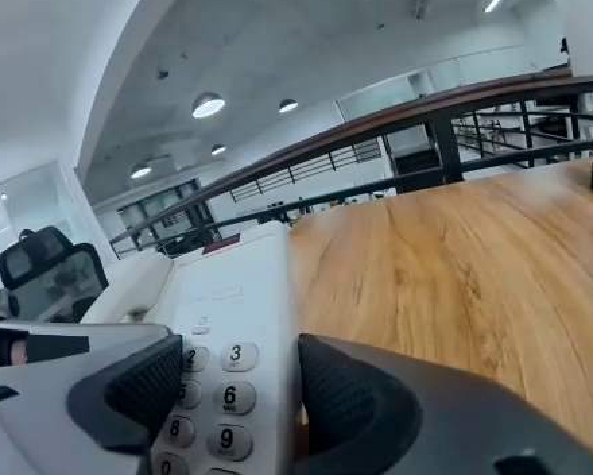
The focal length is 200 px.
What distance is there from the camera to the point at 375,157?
5.74 meters

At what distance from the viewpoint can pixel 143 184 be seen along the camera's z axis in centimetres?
459.1

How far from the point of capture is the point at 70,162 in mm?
1520

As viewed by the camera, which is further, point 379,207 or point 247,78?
point 247,78

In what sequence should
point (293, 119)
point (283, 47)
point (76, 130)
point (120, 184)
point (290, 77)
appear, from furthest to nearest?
point (293, 119) > point (290, 77) > point (120, 184) > point (283, 47) > point (76, 130)

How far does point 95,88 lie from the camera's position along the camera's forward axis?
2.820ft

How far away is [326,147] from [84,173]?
339.5cm

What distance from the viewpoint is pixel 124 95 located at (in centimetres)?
209.4

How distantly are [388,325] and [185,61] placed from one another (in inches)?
160.78

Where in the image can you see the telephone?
[223, 400]

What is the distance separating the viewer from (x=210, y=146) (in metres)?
6.09

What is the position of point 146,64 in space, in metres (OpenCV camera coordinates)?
(-2.001, -2.590, 1.853)

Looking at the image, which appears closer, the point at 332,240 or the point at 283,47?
the point at 332,240

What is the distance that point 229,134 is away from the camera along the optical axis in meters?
6.29

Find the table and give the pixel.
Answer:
[512, 257]

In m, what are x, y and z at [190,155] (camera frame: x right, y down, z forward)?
(-2.859, -2.326, 4.891)

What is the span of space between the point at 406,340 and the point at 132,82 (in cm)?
400.0

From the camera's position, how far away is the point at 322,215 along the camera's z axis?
0.63 meters

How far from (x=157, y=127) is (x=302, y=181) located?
15.211 feet
